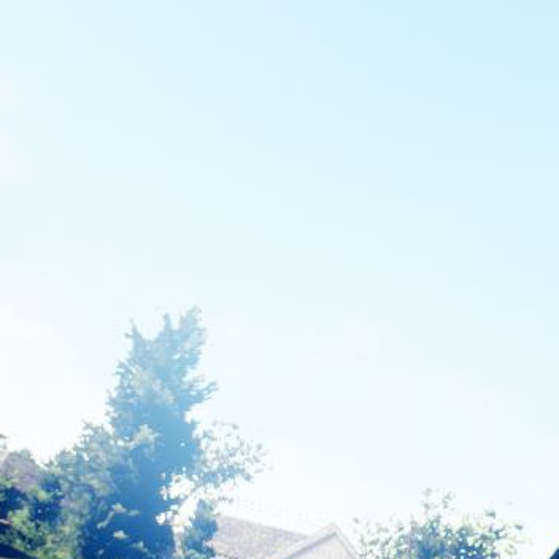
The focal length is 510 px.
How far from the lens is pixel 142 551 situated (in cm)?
1905

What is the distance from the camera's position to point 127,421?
20.7 m

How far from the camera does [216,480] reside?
2446 inches

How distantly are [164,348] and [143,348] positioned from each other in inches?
62.1

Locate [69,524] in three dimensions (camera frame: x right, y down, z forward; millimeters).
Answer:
(-8383, 9785, 18758)

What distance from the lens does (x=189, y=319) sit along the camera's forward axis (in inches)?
890

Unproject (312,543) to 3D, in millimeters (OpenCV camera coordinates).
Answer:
(2707, 22675, 40644)

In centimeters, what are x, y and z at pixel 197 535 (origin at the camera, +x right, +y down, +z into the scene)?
(-663, 2069, 3808)

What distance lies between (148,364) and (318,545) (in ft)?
90.8

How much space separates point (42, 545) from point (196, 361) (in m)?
9.92

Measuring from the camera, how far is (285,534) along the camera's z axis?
50.4 meters

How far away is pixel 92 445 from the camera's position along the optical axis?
19.7m

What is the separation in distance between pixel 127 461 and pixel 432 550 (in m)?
24.8

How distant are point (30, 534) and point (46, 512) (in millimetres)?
29465

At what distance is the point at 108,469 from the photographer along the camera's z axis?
63.5 ft

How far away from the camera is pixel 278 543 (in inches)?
1911

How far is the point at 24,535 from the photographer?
42.2 m
